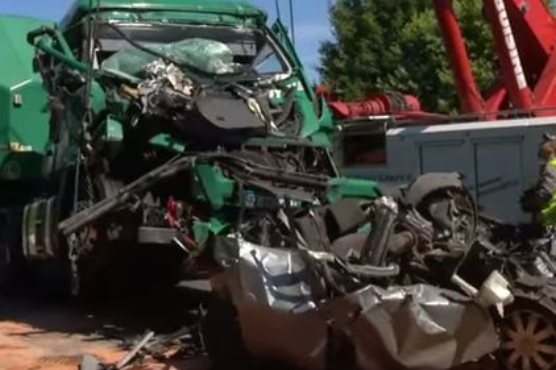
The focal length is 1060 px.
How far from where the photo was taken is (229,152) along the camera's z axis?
362 inches

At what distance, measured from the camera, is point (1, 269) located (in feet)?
39.8

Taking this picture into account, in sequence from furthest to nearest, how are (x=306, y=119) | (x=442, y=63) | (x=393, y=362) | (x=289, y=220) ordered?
(x=442, y=63)
(x=306, y=119)
(x=289, y=220)
(x=393, y=362)

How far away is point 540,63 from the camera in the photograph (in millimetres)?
15303

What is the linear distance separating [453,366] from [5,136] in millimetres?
6928

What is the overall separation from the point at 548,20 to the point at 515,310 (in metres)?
9.09

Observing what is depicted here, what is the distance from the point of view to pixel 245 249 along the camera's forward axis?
23.6 feet

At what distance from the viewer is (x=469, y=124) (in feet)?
46.5

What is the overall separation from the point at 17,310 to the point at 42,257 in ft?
4.22

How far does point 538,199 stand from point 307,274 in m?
2.86

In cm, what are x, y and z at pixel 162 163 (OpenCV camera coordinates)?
(-100, -18, 922)

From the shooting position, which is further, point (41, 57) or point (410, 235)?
point (41, 57)

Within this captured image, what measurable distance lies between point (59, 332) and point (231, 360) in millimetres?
2707

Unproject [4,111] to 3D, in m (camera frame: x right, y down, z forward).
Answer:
(-3.16, -0.85, 12.22)

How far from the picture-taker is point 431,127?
14.7 m

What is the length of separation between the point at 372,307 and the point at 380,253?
0.50 m

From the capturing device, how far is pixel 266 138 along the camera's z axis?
31.2 feet

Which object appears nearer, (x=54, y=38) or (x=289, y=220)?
(x=289, y=220)

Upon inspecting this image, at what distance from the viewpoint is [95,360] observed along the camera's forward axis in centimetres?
780

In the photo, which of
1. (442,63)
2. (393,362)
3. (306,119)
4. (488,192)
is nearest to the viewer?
(393,362)

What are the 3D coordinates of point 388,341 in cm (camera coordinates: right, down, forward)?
(70, 100, 677)

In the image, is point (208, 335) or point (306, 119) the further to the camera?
point (306, 119)

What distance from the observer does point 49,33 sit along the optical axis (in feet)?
33.3
